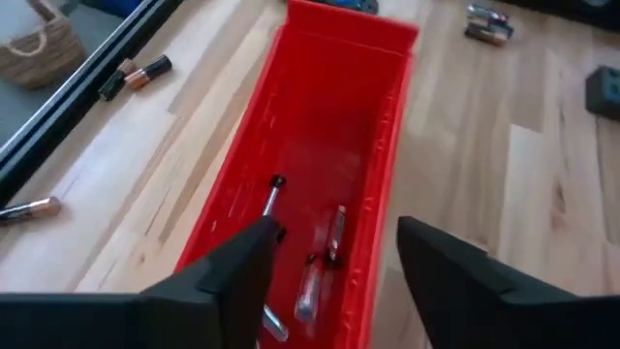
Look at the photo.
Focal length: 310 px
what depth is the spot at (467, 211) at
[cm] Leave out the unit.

28.5

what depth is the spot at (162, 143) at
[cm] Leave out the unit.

29.6

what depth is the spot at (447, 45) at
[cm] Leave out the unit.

37.7

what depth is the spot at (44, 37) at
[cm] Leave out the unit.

116.5

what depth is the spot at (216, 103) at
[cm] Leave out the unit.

32.0

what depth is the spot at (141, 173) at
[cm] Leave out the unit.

28.2

